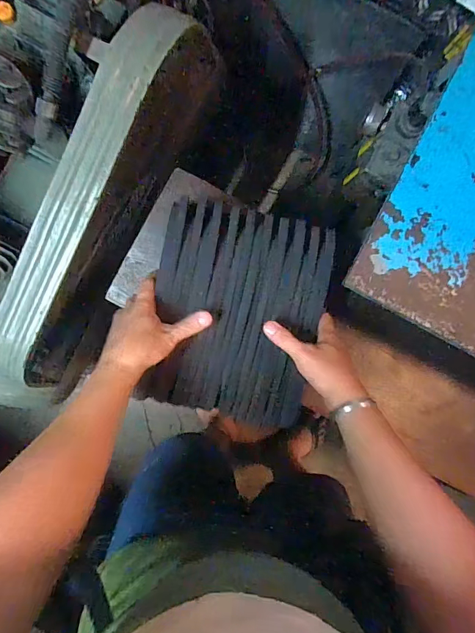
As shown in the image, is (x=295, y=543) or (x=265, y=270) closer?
(x=295, y=543)

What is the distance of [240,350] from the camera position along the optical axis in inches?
21.80

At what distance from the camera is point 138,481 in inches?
20.07

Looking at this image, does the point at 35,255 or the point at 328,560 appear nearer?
the point at 328,560

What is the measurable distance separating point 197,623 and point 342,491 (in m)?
0.236

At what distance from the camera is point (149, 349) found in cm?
47.9

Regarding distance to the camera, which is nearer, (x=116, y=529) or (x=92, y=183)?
(x=116, y=529)

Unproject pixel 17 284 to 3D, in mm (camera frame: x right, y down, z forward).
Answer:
(-317, -46, 582)

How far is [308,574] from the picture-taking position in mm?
440

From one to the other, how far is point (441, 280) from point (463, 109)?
225 millimetres

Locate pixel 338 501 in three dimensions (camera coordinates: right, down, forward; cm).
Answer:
(11.6, 21.3, 46.4)

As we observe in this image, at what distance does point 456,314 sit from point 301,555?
1.152 feet

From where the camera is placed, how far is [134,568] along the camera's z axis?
1.510ft

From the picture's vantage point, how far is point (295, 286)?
558 mm

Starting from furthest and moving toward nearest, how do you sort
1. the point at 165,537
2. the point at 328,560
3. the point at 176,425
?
the point at 176,425 > the point at 165,537 > the point at 328,560

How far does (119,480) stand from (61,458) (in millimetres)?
161

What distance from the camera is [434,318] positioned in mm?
521

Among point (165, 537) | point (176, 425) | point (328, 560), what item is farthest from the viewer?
point (176, 425)

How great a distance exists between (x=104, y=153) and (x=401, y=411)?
0.634m

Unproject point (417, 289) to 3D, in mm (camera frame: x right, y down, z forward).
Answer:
(232, -34, 521)

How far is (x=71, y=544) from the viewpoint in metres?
0.351

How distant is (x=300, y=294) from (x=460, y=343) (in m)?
0.213

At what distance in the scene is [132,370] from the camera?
0.455m
